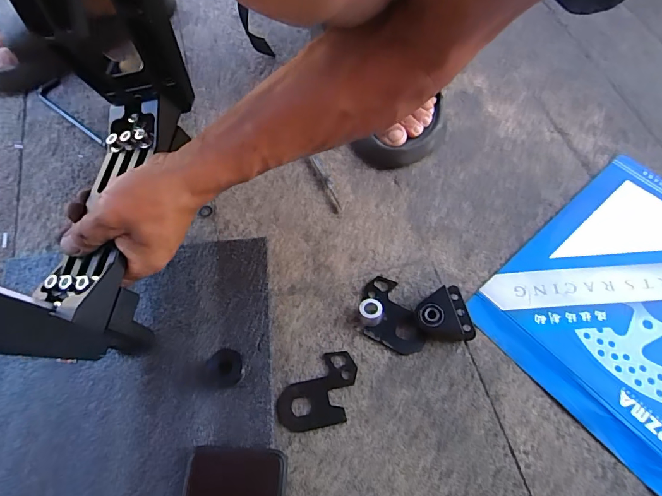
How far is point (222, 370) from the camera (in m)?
0.33
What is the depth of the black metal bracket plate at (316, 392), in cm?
35.3
